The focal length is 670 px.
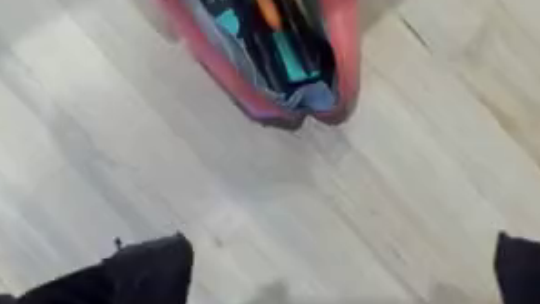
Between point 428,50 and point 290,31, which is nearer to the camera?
point 290,31

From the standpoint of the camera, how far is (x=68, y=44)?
50.1cm

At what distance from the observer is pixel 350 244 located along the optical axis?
0.47 metres

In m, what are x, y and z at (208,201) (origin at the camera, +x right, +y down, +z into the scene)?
(-0.043, 0.035, 0.479)

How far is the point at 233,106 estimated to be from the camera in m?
0.49

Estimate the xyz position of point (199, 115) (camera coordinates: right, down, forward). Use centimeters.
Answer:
(-5.0, -2.6, 48.9)

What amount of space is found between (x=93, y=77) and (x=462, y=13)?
0.27 metres

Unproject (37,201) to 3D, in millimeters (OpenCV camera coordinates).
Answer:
(-161, 35, 483)

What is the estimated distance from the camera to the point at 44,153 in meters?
0.49

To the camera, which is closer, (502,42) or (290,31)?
(290,31)

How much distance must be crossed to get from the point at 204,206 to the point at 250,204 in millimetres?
32

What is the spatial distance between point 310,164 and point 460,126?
0.12m

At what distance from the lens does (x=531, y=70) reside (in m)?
0.49

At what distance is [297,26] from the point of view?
45.8cm

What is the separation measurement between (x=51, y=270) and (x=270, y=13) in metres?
0.23

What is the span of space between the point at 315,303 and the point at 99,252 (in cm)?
15.5

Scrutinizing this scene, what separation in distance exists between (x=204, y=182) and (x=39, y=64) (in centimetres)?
14.5

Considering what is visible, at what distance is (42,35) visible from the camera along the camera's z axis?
1.650ft

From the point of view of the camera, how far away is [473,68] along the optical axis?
489mm

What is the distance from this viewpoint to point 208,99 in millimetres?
491
